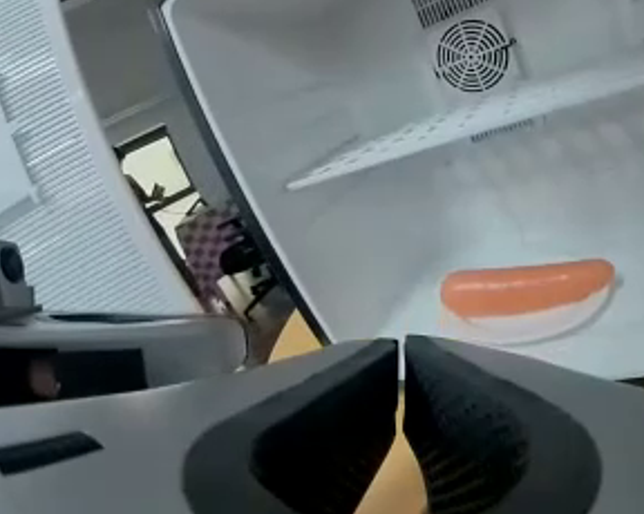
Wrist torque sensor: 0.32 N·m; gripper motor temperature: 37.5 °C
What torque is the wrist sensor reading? The wrist torque sensor reads 0.32 N·m.
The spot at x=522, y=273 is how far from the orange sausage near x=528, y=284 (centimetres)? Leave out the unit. 1.3
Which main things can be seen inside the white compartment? sausage-shaped item, shelf, fan grille, vents
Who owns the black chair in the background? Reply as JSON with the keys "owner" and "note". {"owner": null, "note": "The photo can't show who owns the chair."}
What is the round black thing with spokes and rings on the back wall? a fan grille
